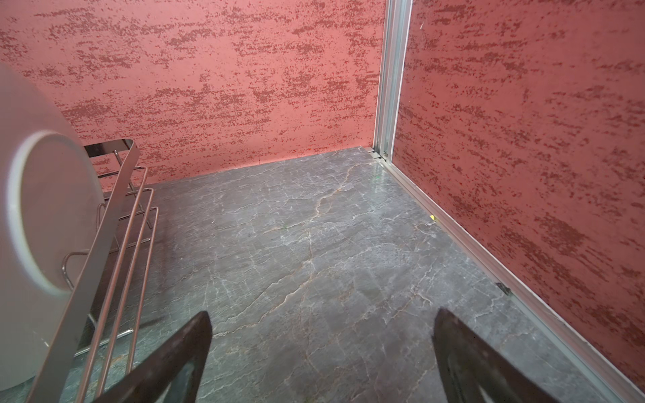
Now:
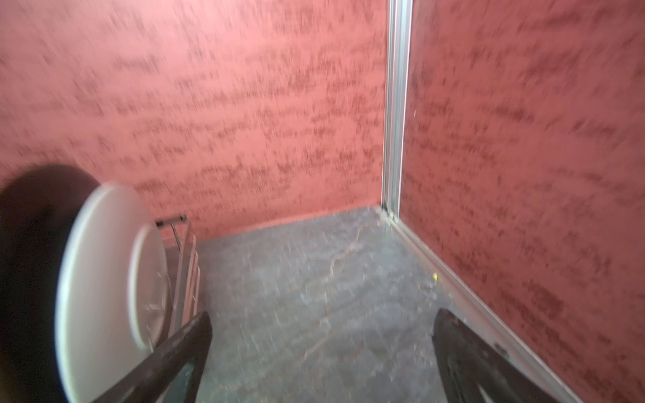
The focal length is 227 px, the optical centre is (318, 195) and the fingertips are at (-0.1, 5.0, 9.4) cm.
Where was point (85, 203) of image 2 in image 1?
out of view
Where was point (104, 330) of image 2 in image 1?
out of view
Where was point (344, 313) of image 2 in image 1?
[331, 254]
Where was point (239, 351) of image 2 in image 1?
[205, 297]
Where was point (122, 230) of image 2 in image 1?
out of view
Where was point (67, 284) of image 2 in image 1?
out of view
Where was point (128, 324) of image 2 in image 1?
[17, 260]
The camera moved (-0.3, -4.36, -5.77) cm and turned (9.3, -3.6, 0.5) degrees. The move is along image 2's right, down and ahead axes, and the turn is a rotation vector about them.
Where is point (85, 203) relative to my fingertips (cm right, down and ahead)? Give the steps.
In image 1: out of view, so can't triangulate
Depth: about 17.6 cm
Right of the camera = (x - centre x) * depth / focal length = (85 - 318) * 17.6 / 227 = -18.1 cm
Down from the camera = (y - centre y) * depth / focal length = (203 - 195) * 17.6 / 227 = 0.6 cm
From the fingertips = (right, down, depth) - fingertips = (-18.1, 0.6, 17.6) - (-0.1, 5.0, 9.4) = (-18.0, -4.4, 8.2) cm
Between the fingers? no
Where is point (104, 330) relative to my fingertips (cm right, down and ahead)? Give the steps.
In image 1: out of view, so can't triangulate
Depth: about 16.0 cm
Right of the camera: about -15.1 cm
Down from the camera: about 8.9 cm
From the fingertips = (right, down, depth) - fingertips = (-15.1, 8.9, 16.0) - (-0.1, 5.0, 9.4) = (-15.0, 3.9, 6.6) cm
Between the fingers? no
